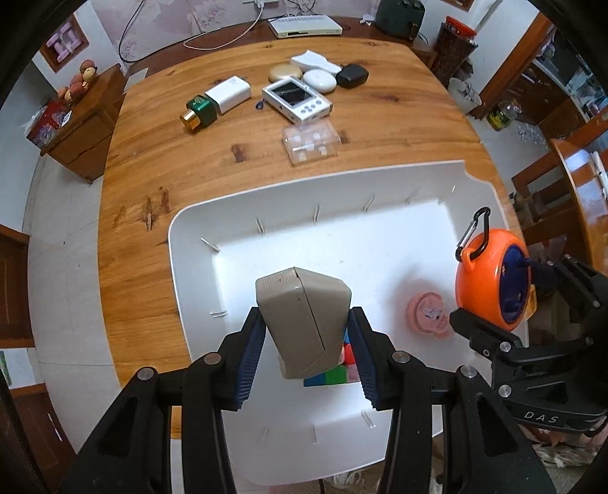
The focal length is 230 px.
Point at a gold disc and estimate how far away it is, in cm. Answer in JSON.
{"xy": [285, 72], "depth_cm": 28.4}
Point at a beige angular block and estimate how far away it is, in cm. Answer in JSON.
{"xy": [304, 319], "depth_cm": 11.0}
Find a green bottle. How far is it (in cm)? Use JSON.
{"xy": [200, 112], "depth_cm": 24.4}
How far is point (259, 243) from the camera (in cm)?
24.4
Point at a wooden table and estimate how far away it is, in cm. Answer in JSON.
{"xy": [152, 160], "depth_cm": 26.1}
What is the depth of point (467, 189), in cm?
21.7
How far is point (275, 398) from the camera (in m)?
0.21
